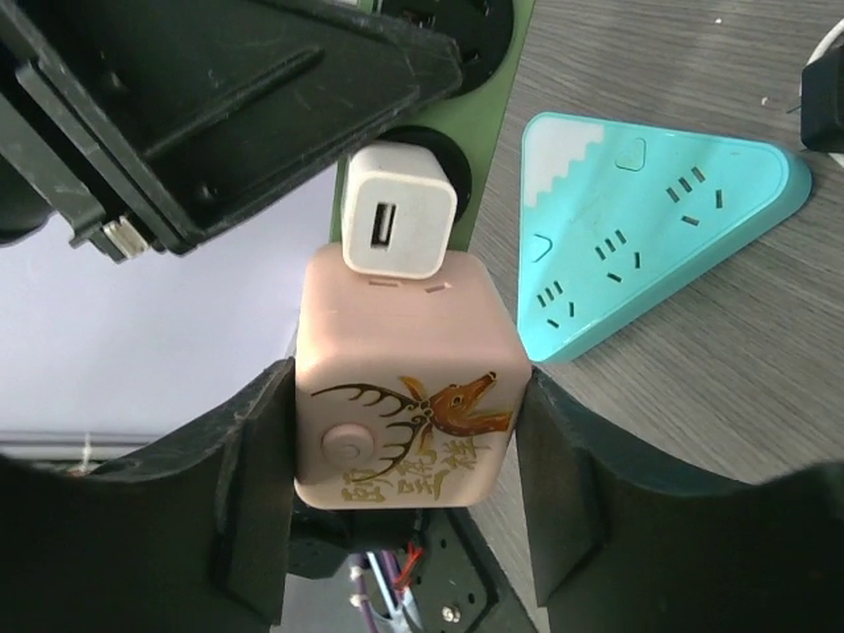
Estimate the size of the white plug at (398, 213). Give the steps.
True size ≈ 3.5 cm
Edges: (392, 275), (406, 144)
Size in the image = √((406 − 392)² + (275 − 144)²) = 132 px
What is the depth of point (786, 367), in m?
0.209
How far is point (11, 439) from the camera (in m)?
0.564
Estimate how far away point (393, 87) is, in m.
0.129
